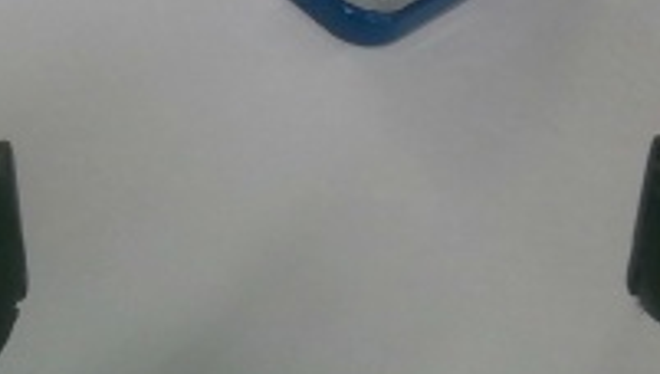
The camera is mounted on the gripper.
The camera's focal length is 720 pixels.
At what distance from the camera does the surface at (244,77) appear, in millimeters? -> The camera is 209 millimeters from the surface at (244,77).
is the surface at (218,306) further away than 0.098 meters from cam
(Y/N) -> Y
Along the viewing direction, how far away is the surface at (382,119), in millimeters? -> 211 millimeters.
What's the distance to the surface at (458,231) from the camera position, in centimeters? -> Maybe 19.3 centimeters.
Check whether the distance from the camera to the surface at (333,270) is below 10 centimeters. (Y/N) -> N
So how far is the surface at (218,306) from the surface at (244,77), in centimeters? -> That's roughly 7.5 centimeters.
